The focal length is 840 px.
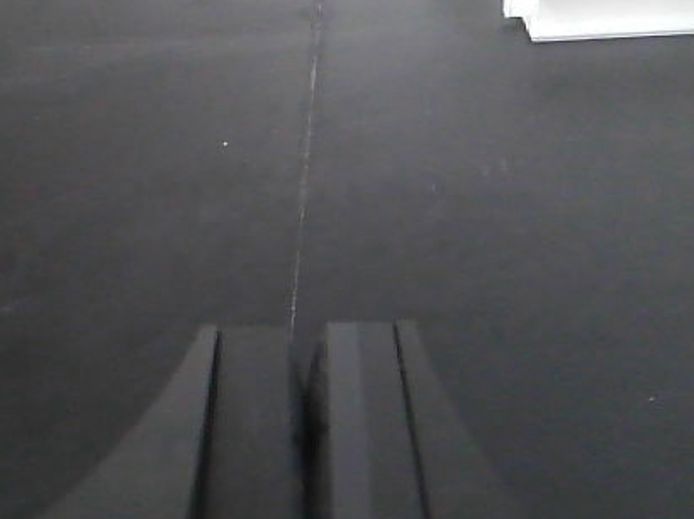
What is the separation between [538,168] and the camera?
0.454 meters

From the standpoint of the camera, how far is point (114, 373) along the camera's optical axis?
13.51 inches

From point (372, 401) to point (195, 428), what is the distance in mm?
20

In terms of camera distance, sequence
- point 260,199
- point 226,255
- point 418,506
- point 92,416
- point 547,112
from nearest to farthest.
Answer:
point 418,506 → point 92,416 → point 226,255 → point 260,199 → point 547,112

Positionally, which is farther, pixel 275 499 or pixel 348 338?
pixel 348 338

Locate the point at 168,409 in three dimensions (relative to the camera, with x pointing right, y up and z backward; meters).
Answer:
(-0.020, -0.017, -0.095)

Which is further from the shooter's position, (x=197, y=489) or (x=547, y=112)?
(x=547, y=112)

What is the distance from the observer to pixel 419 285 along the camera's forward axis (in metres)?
0.379

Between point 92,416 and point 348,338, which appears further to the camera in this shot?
point 92,416

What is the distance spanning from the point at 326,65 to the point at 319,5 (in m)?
0.121

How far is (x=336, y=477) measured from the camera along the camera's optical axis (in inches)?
3.34

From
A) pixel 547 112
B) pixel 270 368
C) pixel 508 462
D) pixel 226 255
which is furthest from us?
pixel 547 112

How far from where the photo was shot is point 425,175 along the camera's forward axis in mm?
455

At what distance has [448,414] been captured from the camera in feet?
0.313

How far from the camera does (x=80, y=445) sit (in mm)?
315

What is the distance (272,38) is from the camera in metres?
0.625

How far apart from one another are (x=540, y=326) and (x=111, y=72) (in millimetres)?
379

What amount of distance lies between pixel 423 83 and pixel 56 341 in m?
0.297

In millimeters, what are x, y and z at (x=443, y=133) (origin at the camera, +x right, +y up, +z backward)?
(57, 74, -491)

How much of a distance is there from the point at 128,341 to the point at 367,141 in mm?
197

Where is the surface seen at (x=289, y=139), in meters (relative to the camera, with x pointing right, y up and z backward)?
(-0.034, 0.071, -0.495)

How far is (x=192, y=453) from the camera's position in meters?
0.086

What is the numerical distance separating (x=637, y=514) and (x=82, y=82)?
0.455m
